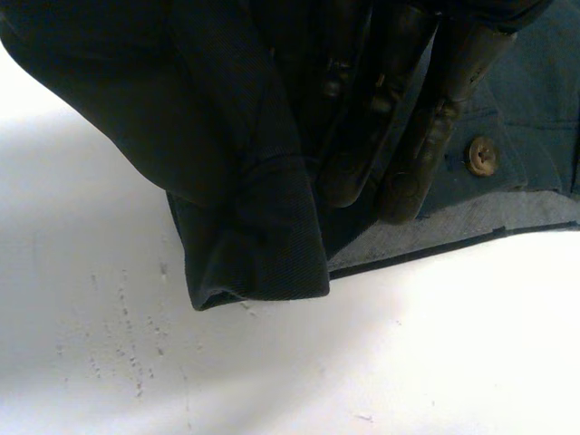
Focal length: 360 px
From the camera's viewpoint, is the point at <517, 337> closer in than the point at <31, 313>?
no
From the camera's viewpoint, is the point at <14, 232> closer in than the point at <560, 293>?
yes
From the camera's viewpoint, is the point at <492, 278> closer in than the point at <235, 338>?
no
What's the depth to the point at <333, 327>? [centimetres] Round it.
14 centimetres
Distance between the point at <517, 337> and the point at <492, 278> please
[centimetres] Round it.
3 centimetres
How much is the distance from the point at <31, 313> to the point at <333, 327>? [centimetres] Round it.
11 centimetres
